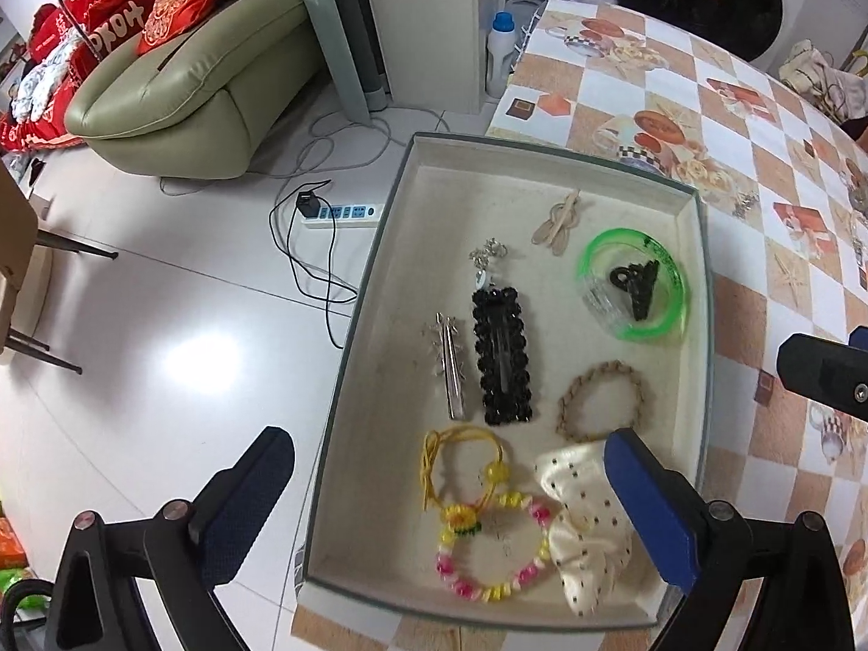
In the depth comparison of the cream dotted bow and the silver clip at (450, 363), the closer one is the cream dotted bow.
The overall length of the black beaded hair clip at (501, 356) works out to 0.082 metres.
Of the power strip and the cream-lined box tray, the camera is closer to the cream-lined box tray.
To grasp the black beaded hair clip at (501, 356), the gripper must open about 0.027 metres.
